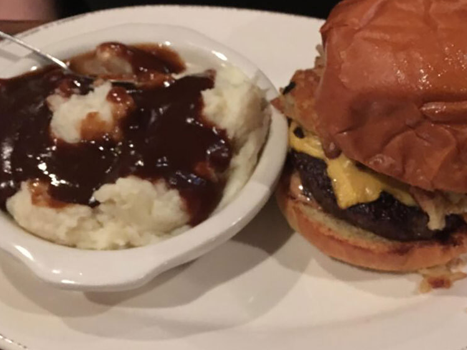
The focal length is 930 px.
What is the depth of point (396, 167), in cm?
39.8
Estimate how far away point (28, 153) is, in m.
0.394
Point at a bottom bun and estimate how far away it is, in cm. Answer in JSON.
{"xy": [370, 242], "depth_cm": 42.7}
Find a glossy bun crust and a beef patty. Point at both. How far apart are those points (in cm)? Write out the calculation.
Glossy bun crust: at (451, 81), depth ≈ 37.6 cm
Beef patty: at (372, 212), depth ≈ 42.3 cm
Difference across the image ≈ 6.1 cm
Depth difference = 42.3 − 37.6 = 4.7 cm
Total distance = √(difference across the image² + depth difference²) = √(6.1² + 4.7²) = 7.7 cm
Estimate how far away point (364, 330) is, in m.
0.408
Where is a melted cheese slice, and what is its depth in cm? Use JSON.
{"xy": [350, 175], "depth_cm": 42.4}
